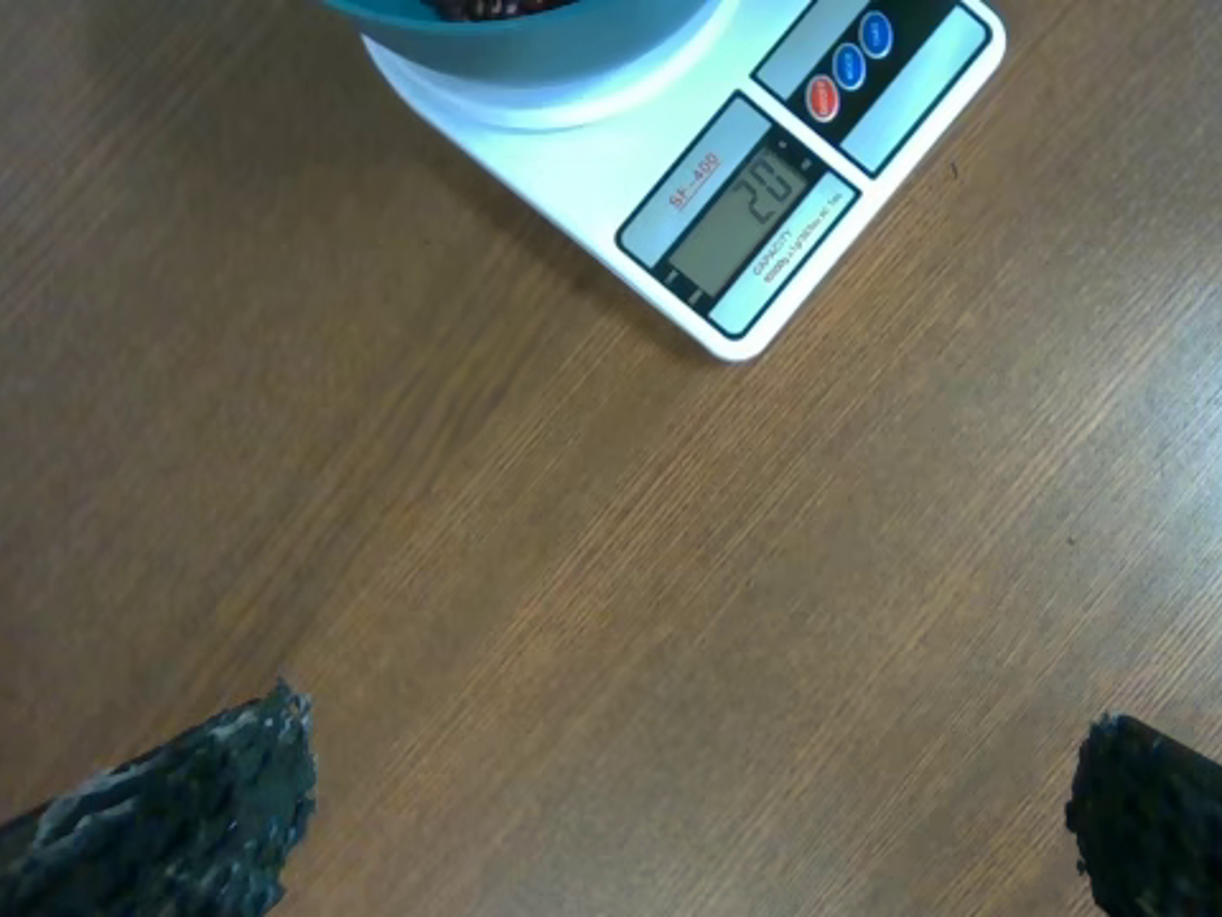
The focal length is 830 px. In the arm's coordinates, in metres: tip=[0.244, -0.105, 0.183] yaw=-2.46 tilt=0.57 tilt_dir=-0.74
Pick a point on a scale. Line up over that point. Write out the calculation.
Scale: pixel (714, 161)
Where the gripper would land: (756, 615)
Error right in the image ≈ -0.015 m
Error up in the image ≈ 0.155 m
Image right, in the arm's axes = (cos(yaw), sin(yaw)) = (cos(-2.46), sin(-2.46)) = (-0.777, -0.630)
Image up, in the arm's axes = (-sin(yaw), cos(yaw)) = (0.630, -0.777)
Move = error right · image right + error up · image up = -0.015 · (-0.777, -0.630) + 0.155 · (0.630, -0.777) = (0.109, -0.111) m
New position = tip + move = (0.244, -0.105) + (0.109, -0.111) = (0.353, -0.216) m
Length of the move = √(0.109² + (-0.111)²) = 0.156 m
Lined up before the move (within 0.02 m)? 0.156 ≥ 0.02, so no
